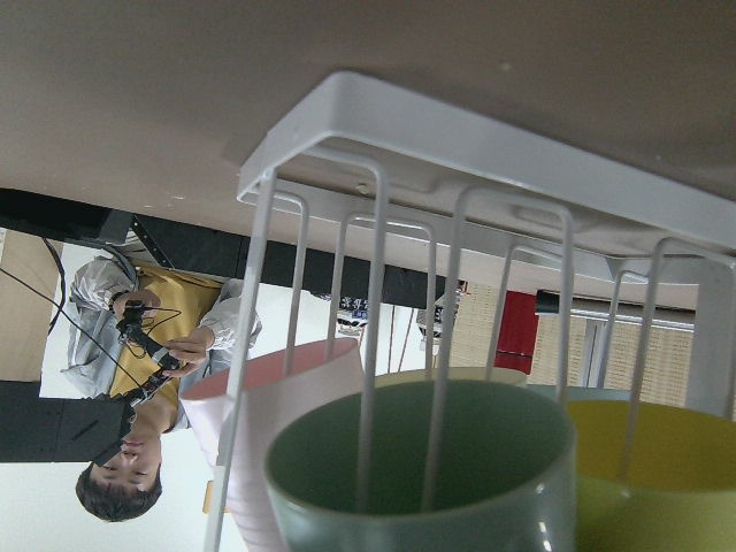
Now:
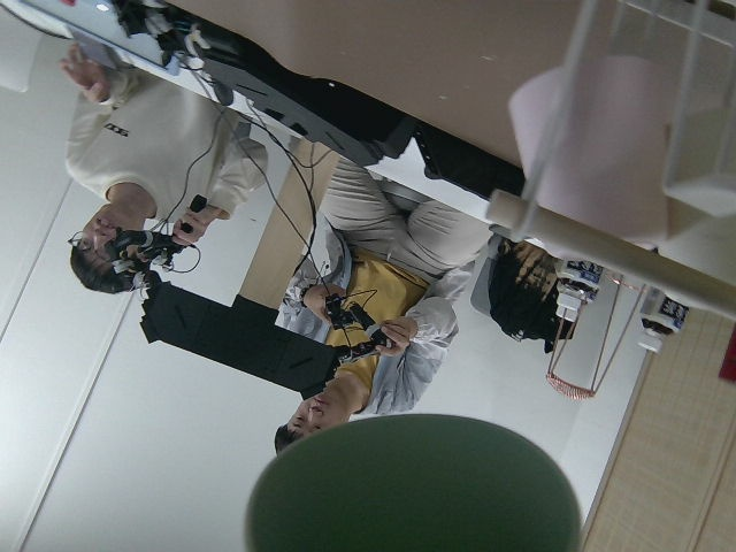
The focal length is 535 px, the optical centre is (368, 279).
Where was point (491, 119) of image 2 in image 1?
[211, 220]
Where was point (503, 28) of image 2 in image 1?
[175, 186]
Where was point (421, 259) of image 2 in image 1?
hidden
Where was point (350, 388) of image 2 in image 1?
[156, 412]
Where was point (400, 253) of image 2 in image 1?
hidden
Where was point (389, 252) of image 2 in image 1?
hidden
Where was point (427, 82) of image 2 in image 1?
[117, 198]
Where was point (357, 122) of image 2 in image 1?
[51, 220]
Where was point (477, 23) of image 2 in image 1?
[142, 180]
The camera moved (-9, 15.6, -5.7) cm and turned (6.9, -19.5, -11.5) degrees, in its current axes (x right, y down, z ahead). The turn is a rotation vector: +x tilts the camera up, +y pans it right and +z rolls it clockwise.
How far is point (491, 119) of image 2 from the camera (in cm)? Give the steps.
Same point in image 1: (211, 220)
Lens distortion: small
Corrected for the turn = (211, 220) rotated by (-6.9, 19.5, 11.5) degrees = (405, 275)
Parallax in y = 275 - 119 = 156 px
Pixels from centre = 275 - 279 = -4 px
Depth = (focal length × move down - pixels from centre × move ahead) / parallax = (535 × 15.6 - (-4) × (-5.7)) / 156 = (8346 - 22.8) / 156 = 8323.2 / 156 = 53.4 cm
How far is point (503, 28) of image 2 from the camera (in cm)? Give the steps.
Same point in image 1: (175, 186)
Lens distortion: small
Corrected for the turn = (175, 186) rotated by (-6.9, 19.5, 11.5) degrees = (380, 238)
Parallax in y = 238 - 28 = 210 px
Pixels from centre = 238 - 279 = -41 px
Depth = (focal length × move down - pixels from centre × move ahead) / parallax = (535 × 15.6 - (-41) × (-5.7)) / 210 = (8346 - 233.7) / 210 = 8112.3 / 210 = 38.6 cm
